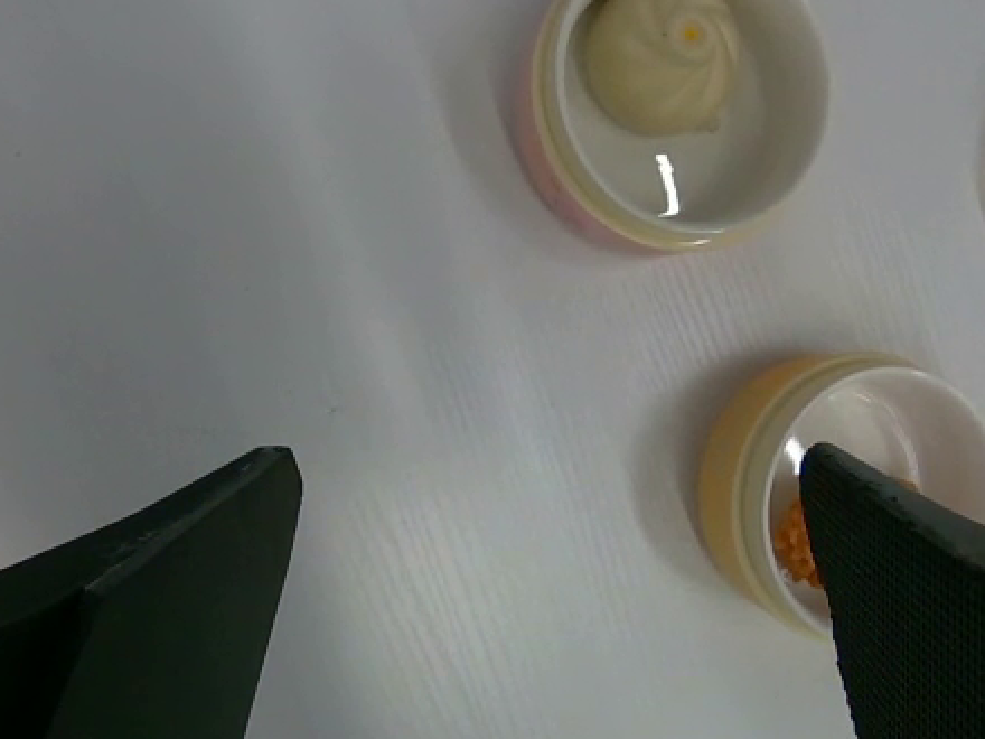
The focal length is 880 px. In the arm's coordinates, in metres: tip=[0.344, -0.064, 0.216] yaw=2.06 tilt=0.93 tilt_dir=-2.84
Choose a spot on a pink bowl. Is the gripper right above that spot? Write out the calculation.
Pink bowl: pixel (560, 151)
Where the gripper would land: (423, 424)
Gap right in the picture ≈ 0.043 m
Gap up in the picture ≈ 0.097 m
Picture right, in the arm's axes = (cos(yaw), sin(yaw)) = (cos(2.06), sin(2.06)) = (-0.470, 0.883)
Picture up, in the arm's axes = (-sin(yaw), cos(yaw)) = (-0.883, -0.470)
Move = gap right × picture right + gap up × picture up = 0.043 × (-0.470, 0.883) + 0.097 × (-0.883, -0.470) = (-0.106, -0.008) m
New position = tip + move = (0.344, -0.064) + (-0.106, -0.008) = (0.238, -0.072) m
Length of the move = √((-0.106)² + (-0.008)²) = 0.106 m
Lined up (within 0.02 m)? 0.106 ≥ 0.02, so no
